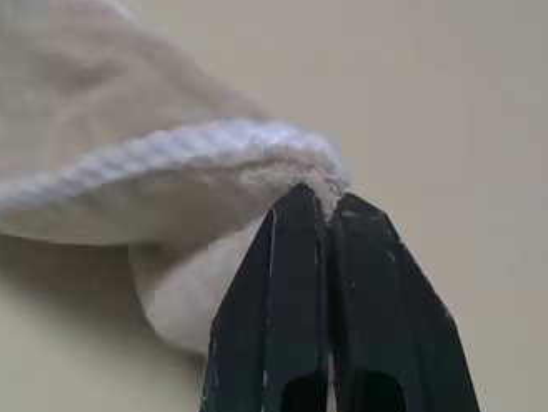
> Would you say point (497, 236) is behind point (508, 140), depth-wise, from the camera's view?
no
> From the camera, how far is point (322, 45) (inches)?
20.1
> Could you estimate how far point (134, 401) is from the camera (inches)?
10.3
